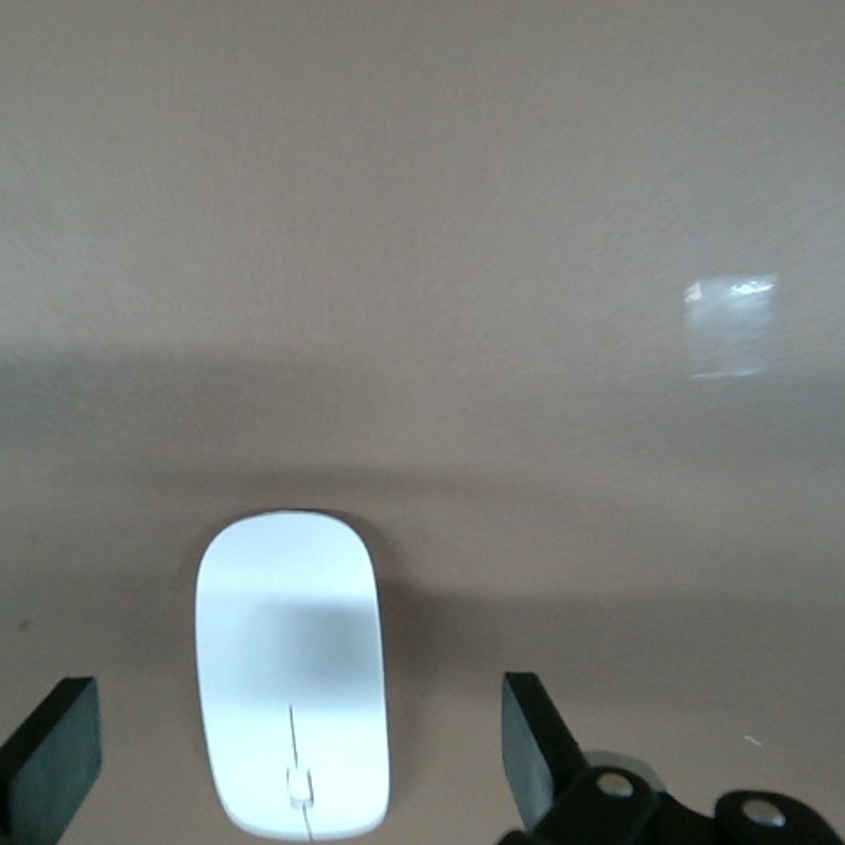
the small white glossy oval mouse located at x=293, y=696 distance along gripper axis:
6.4 cm
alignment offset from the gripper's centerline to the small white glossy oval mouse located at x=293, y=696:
left by 0.8 cm, down by 3.4 cm
